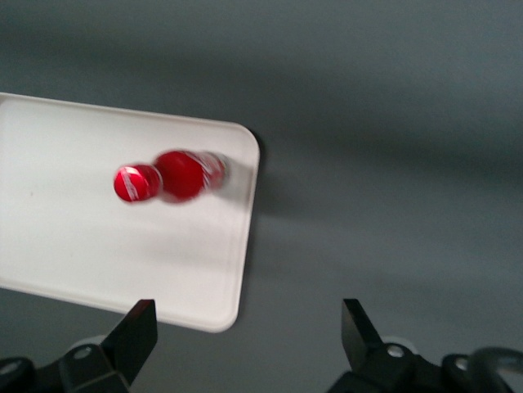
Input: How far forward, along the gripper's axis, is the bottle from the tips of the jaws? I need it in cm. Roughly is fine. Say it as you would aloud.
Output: twelve centimetres
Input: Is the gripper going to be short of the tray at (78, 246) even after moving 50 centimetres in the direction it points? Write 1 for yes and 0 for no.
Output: 0
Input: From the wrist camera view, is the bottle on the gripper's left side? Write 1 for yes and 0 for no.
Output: 1
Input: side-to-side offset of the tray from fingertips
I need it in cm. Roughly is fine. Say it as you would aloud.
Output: left twenty-five centimetres
